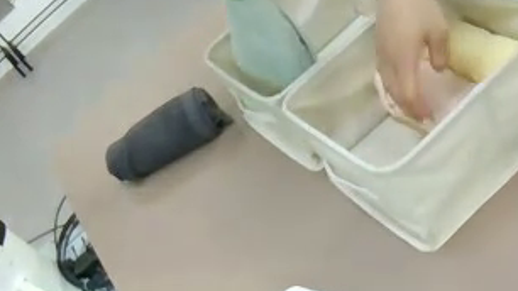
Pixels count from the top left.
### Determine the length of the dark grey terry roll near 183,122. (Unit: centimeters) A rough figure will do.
21 cm

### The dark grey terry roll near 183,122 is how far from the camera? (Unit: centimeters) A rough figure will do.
95 cm

